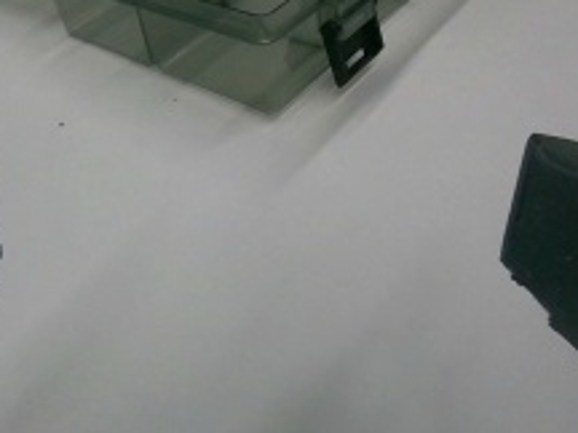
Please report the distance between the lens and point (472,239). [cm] Approx. 17 centimetres.
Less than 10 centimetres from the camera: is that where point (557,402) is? No.
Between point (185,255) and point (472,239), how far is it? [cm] Approx. 8 centimetres.
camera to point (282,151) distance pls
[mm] Approx. 202 millimetres.
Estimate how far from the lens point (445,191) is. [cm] Approx. 19 centimetres.
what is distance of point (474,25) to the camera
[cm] Approx. 25 centimetres.
